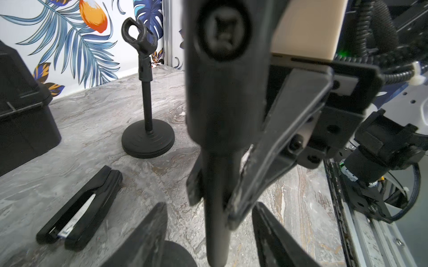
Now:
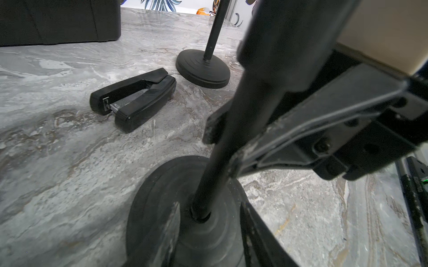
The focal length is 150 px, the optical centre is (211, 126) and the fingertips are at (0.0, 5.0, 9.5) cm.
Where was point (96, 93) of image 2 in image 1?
[42, 230]
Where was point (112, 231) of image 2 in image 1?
out of view
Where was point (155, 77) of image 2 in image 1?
[100, 180]
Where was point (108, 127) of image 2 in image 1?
[61, 252]
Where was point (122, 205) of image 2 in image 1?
out of view
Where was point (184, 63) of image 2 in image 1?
[128, 145]
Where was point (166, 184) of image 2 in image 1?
out of view
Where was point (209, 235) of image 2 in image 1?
out of view
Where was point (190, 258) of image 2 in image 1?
out of view
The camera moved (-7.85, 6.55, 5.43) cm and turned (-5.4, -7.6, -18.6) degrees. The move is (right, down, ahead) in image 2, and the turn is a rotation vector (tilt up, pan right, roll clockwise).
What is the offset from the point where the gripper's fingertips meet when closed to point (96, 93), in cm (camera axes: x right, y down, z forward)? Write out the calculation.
Match in image 1: (42, 230)
Lens distortion: small, but non-square pixels can throw off triangulation
Estimated depth ≈ 15.5 cm
Right of the camera ≈ -11.9 cm
Down from the camera ≈ -3.2 cm
Offset = (right, down, depth) − fingertips = (-11.9, -3.2, 15.5) − (0.0, 5.0, 9.5) = (-11.9, -8.2, 6.0) cm
Would the fingertips close on that exact spot? no
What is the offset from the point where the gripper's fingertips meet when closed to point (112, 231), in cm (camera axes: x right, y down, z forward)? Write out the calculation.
Match in image 1: out of view, so can't triangulate
Estimated depth ≈ 11.5 cm
Right of the camera ≈ -7.6 cm
Down from the camera ≈ 7.6 cm
Offset = (right, down, depth) − fingertips = (-7.6, 7.6, 11.5) − (0.0, 5.0, 9.5) = (-7.6, 2.6, 2.0) cm
Would the fingertips close on that exact spot? no
